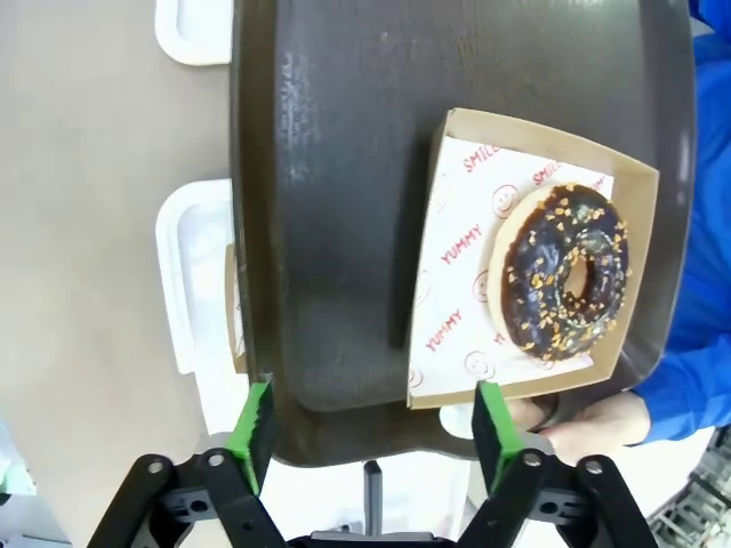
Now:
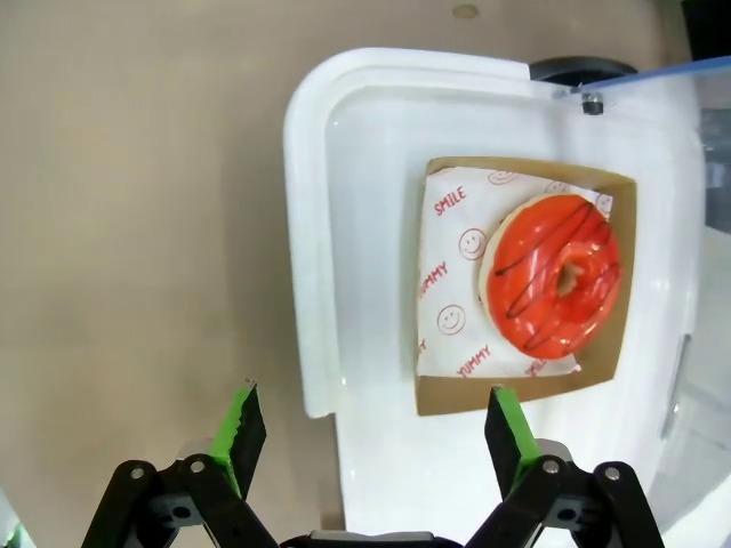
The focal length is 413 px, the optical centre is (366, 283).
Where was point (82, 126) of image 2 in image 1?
[55, 218]
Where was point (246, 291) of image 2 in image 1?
[147, 306]
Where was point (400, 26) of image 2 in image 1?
[224, 152]
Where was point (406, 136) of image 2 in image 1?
[224, 223]
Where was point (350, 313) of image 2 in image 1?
[200, 318]
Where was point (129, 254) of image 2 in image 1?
[87, 287]
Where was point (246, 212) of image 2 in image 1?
[144, 266]
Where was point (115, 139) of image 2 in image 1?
[74, 227]
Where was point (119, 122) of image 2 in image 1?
[75, 217]
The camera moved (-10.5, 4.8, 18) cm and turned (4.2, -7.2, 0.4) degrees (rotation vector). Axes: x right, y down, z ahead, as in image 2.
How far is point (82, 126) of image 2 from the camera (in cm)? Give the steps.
Match in image 1: (55, 218)
Lens distortion: too large to triangulate
Depth ≈ 17.2 cm
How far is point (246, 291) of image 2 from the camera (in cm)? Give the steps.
Match in image 1: (147, 306)
Lens distortion: too large to triangulate
Depth ≈ 21.0 cm
